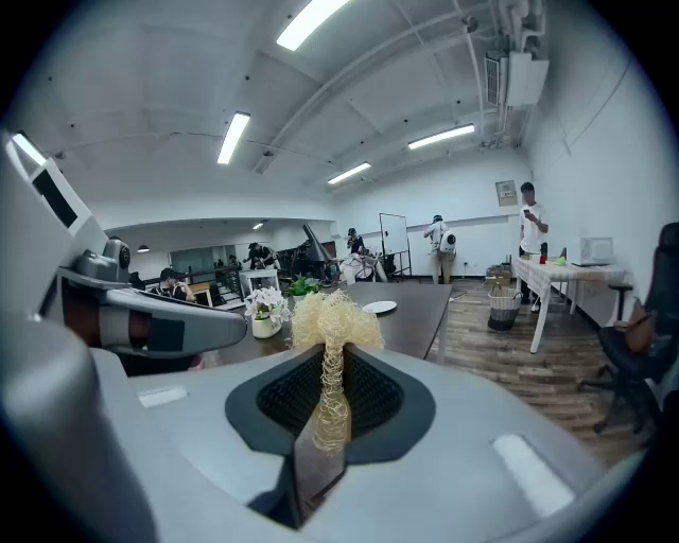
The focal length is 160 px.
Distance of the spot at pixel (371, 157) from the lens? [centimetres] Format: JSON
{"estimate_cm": 335}
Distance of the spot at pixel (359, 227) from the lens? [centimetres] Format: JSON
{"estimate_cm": 485}
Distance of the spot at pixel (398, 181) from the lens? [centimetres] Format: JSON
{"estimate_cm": 376}
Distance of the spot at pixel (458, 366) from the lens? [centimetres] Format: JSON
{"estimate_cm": 105}
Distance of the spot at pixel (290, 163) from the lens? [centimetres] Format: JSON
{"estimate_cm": 358}
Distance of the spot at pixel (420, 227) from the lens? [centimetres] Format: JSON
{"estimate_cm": 364}
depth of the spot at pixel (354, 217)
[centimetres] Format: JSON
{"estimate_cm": 489}
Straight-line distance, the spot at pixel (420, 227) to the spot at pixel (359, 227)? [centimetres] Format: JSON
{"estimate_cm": 186}
